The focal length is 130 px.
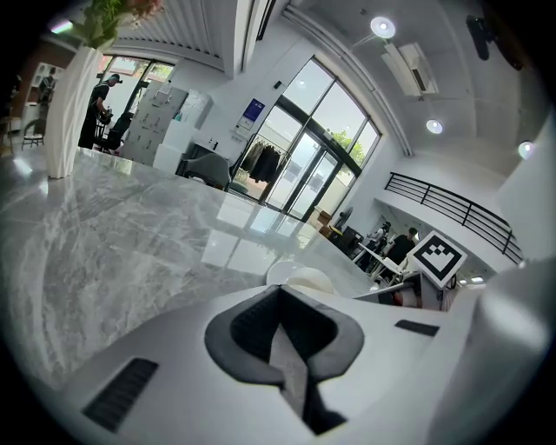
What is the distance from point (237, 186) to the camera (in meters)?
3.18

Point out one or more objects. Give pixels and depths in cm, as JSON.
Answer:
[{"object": "plate", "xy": [280, 272], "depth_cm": 23.5}]

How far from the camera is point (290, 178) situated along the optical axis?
348.1cm

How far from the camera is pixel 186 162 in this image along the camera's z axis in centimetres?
103.1

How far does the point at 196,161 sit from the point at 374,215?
5.93 metres

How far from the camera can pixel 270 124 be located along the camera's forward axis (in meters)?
2.69

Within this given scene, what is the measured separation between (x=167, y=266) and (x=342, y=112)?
472.7 centimetres

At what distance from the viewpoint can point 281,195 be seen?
3628 mm

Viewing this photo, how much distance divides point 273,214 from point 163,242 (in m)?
0.48

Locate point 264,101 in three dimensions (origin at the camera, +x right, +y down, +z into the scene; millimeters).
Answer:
(-277, -2578, 2212)

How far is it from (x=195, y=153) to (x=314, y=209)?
3.41 metres

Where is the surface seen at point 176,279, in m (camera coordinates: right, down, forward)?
(-0.114, 0.065, 0.121)

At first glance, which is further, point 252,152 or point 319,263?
point 252,152

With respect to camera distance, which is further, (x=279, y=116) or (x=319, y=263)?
(x=279, y=116)

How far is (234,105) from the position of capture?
2.09 meters

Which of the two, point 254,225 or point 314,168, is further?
point 314,168

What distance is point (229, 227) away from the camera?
28.8 cm

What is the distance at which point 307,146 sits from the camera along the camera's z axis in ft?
10.52
